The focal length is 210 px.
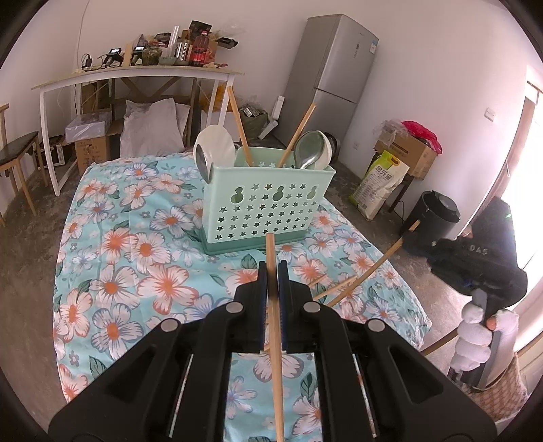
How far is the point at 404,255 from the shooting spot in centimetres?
130.9

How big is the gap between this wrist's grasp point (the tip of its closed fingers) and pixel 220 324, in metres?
0.066

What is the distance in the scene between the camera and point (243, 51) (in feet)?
5.526

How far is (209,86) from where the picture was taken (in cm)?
175.5

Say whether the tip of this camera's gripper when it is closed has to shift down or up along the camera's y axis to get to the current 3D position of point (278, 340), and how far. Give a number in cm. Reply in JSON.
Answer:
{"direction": "down", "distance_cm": 3.6}

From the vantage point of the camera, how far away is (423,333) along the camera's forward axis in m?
0.267

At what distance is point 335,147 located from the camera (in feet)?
5.381

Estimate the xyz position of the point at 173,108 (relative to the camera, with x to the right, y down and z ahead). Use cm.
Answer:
(-74.5, -80.4, 128.4)

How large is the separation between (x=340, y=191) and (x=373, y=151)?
2.370 ft

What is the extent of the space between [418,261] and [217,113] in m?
2.120

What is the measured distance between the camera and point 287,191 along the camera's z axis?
0.942 feet

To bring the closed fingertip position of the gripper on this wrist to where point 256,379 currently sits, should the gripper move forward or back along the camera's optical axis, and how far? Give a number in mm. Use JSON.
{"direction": "forward", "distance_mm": 42}

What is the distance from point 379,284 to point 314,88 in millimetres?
1977

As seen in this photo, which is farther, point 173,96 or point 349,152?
point 349,152

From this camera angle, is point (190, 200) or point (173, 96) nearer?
point (190, 200)

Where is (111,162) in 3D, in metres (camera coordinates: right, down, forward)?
(-0.395, -0.132, 0.387)

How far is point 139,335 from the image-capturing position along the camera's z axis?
163 millimetres

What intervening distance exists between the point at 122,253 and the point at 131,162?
27.3 cm

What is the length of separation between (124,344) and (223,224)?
202 mm

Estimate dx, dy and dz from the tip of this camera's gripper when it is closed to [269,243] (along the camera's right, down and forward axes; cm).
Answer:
(-0.2, -1.6, 1.0)

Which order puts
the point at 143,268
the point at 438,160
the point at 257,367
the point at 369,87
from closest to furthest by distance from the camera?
the point at 257,367 < the point at 143,268 < the point at 438,160 < the point at 369,87

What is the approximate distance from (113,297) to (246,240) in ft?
0.691

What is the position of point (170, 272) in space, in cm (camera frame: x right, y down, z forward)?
(-13.0, 7.1, 23.4)

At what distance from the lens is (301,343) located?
0.214 feet

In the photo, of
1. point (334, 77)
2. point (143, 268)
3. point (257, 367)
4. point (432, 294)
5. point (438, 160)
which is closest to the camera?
point (257, 367)

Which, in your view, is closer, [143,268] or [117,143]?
[143,268]

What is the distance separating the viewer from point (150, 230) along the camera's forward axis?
0.882ft
